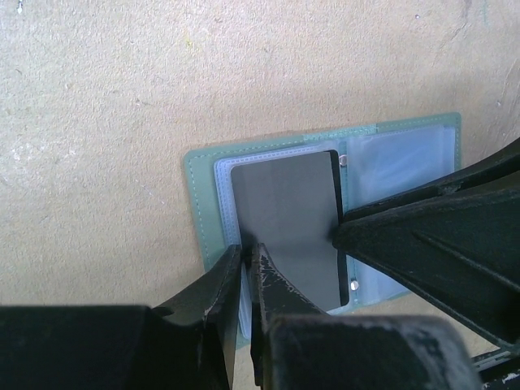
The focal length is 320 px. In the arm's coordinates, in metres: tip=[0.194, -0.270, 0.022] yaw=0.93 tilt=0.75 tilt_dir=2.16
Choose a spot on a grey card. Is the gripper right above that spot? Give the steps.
Grey card: at (288, 198)
Spot straight below the gripper: (240, 244)
Gap right in the image ≈ 0.023 m
Gap up in the image ≈ 0.023 m
Image right, in the arm's axes = (cos(yaw), sin(yaw)) = (cos(0.93), sin(0.93)) = (0.598, 0.802)
Image up, in the arm's axes = (-sin(yaw), cos(yaw)) = (-0.802, 0.598)
Move = gap right × image right + gap up × image up = 0.023 × (0.598, 0.802) + 0.023 × (-0.802, 0.598) = (-0.005, 0.032) m
Target = tip + move = (0.194, -0.270) + (-0.005, 0.032) = (0.189, -0.238) m
Length of the move = √((-0.005)² + 0.032²) = 0.032 m
Lined up (within 0.02 m)? 0.032 ≥ 0.02, so no
